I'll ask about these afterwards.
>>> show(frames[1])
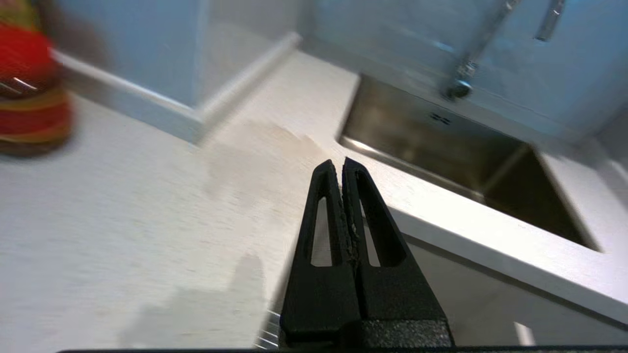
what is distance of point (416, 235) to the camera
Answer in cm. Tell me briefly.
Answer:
About 43.1 centimetres from the camera.
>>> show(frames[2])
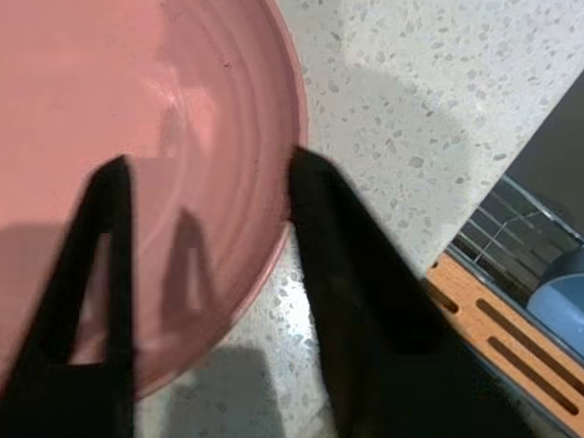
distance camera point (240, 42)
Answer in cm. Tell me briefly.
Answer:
Its depth is about 22.5 centimetres.
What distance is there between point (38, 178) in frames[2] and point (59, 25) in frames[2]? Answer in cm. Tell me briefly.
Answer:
6.0 centimetres
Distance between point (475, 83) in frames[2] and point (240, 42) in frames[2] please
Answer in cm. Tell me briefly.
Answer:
About 8.9 centimetres.
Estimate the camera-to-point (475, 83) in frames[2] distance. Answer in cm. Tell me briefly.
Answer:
Roughly 24.4 centimetres.
